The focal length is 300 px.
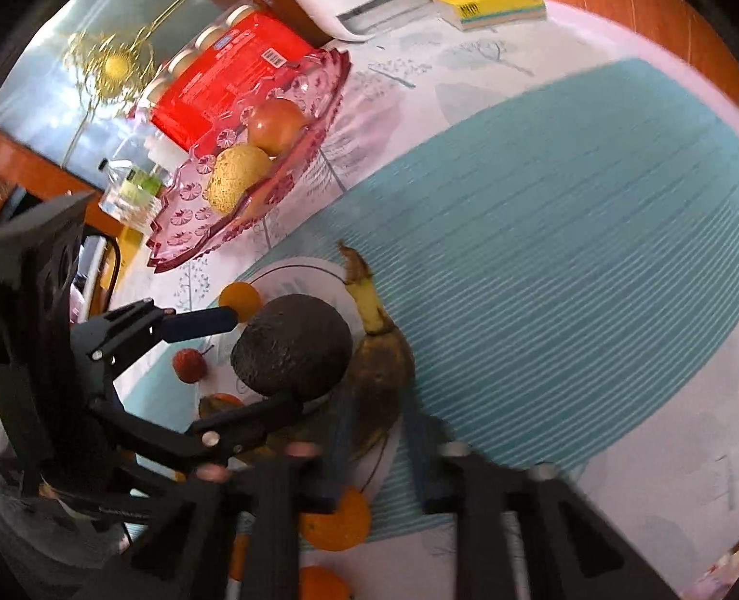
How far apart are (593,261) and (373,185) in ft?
0.515

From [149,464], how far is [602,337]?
0.459 m

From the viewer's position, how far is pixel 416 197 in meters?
0.185

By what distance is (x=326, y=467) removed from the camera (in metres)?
0.070

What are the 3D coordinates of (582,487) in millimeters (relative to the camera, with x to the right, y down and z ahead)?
(97, 85, 87)

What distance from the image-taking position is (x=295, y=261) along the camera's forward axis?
21.9cm

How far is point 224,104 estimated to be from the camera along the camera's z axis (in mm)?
364

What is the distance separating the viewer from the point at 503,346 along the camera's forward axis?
13.1cm

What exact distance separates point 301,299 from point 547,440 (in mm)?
140

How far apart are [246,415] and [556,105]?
0.284m

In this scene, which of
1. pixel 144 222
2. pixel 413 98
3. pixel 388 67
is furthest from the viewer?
pixel 144 222

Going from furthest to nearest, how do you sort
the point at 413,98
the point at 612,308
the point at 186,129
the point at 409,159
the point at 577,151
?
the point at 186,129, the point at 413,98, the point at 409,159, the point at 577,151, the point at 612,308

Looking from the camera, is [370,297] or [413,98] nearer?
[370,297]

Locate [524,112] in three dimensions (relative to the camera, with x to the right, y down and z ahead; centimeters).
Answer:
(11.6, -14.5, 16.8)

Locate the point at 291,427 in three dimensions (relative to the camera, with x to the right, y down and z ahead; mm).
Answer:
(-41, 66, 140)

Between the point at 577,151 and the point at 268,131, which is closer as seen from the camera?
the point at 577,151

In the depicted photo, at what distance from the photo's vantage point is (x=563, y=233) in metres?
0.132

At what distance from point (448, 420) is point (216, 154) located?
1.284 ft

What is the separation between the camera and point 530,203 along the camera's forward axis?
5.76 inches

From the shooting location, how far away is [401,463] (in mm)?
134

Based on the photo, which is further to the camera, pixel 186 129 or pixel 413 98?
pixel 186 129

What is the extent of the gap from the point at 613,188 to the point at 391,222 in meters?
0.148

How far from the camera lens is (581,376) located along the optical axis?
107mm
